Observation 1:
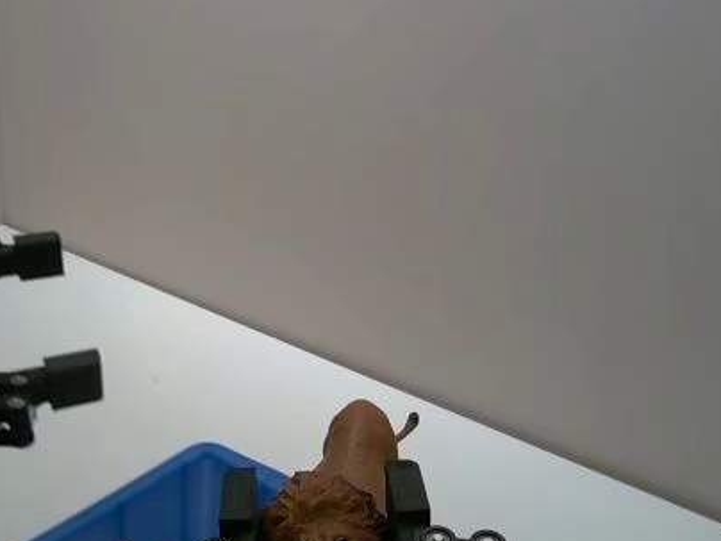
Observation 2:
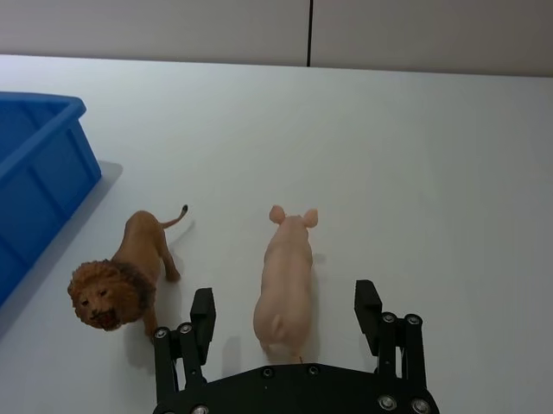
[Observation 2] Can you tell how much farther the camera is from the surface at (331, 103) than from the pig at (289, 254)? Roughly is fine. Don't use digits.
Twenty-one centimetres.
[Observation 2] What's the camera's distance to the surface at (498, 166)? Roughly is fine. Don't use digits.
Thirty-one centimetres.
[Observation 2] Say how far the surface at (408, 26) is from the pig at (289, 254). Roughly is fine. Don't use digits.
Thirty-eight centimetres.
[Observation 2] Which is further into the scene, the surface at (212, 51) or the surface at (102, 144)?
The surface at (212, 51).
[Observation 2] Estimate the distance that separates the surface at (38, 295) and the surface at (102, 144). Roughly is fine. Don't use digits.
Seventeen centimetres.
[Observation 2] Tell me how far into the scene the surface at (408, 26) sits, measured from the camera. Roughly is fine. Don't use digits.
Forty-two centimetres.
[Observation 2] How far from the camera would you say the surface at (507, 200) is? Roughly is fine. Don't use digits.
Twenty-eight centimetres.
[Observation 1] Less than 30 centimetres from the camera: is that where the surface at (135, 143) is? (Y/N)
N.
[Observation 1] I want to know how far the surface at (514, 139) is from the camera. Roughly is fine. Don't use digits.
Fifty-one centimetres.
